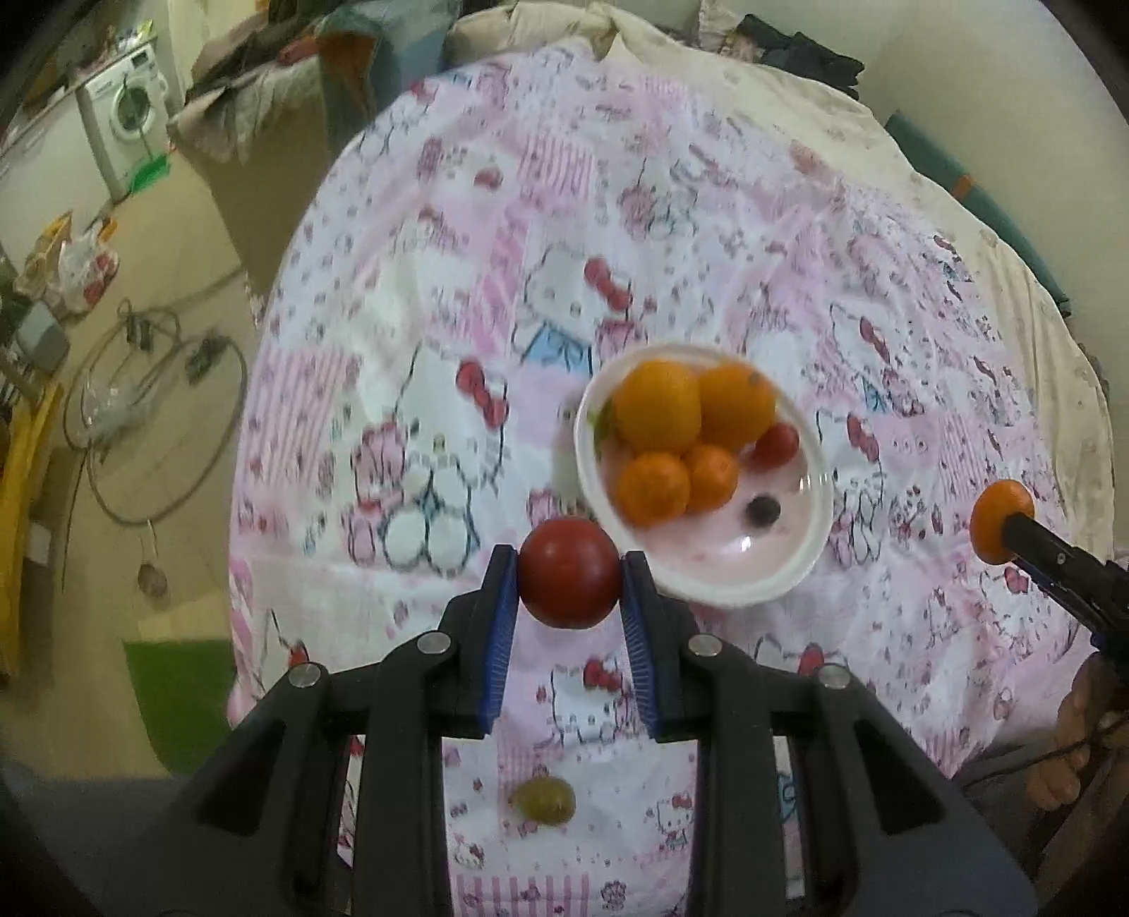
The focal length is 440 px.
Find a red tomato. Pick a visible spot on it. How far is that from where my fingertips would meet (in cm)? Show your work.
Where the fingertips would meet: pixel (566, 565), depth ≈ 13.1 cm
Red tomato: pixel (570, 574), depth ≈ 11.1 cm
Ahead = object depth - fingertip depth = 11.1 - 13.1 = -2.0 cm
Right of the fingertips ≈ 0.1 cm
Down from the fingertips ≈ -0.3 cm
Total distance = sqrt(ahead^2 + right^2 + down^2) = sqrt((-2.0)^2 + 0.1^2 + (-0.3)^2) = 2.0 cm
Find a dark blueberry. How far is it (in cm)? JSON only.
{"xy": [762, 511], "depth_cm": 27.8}
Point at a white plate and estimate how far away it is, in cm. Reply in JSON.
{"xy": [711, 559], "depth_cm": 26.5}
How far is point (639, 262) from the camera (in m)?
0.365
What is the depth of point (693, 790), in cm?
19.1
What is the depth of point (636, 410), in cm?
25.8
